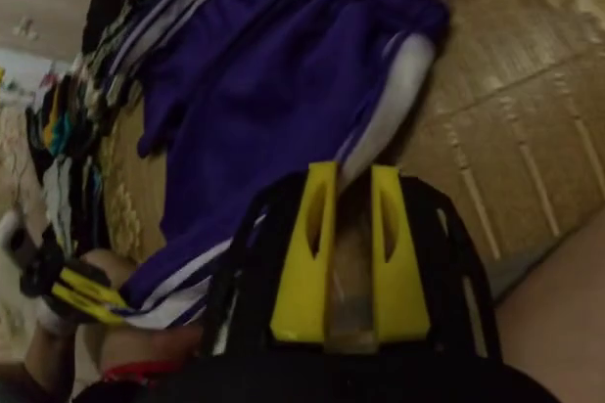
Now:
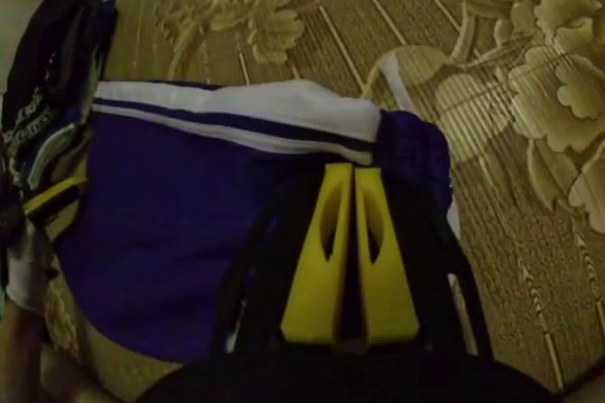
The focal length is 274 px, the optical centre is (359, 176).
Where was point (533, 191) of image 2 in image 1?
out of view
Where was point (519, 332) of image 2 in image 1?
[550, 113]
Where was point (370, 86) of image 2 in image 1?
out of view
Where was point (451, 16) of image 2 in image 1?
out of view
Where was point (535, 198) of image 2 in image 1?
[545, 2]
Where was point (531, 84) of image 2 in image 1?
out of view
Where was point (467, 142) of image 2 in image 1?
out of view
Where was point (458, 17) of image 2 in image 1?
out of view
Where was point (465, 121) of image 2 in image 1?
out of view
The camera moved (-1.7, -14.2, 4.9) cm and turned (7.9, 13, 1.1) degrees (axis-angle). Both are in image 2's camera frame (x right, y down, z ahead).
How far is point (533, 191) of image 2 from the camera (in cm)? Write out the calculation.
Same point in image 1: out of view, so can't triangulate
Depth by eye ≈ 18.1 cm
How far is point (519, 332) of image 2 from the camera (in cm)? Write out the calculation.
Same point in image 1: (550, 113)
Lens distortion: too large to triangulate
Depth by eye ≈ 16.7 cm
